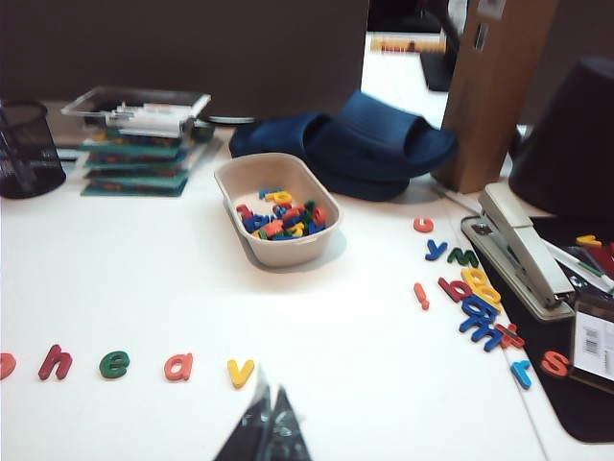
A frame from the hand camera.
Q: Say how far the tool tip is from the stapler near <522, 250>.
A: Around 398 millimetres.
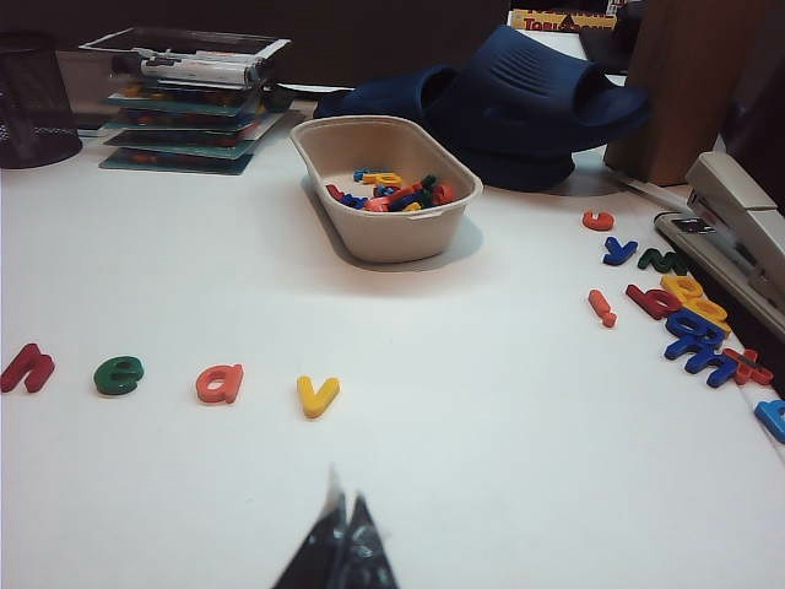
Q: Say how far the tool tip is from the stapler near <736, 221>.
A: Around 373 millimetres.
